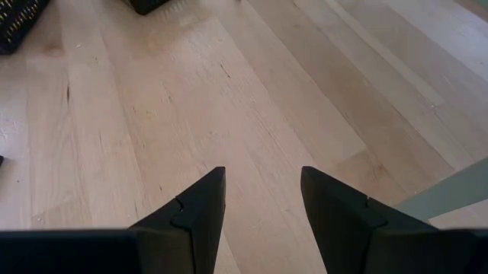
wrist view, how much up or down to line the jaws with the black basket located at <19, 20>? No need to be exact.
Up: 8 cm
How far must you still advance to be level with the black basket located at <19, 20>? No need to be exact.
Approximately 24 cm
sideways move needed to align with the black basket located at <19, 20>? No need to be exact.
Left: 29 cm
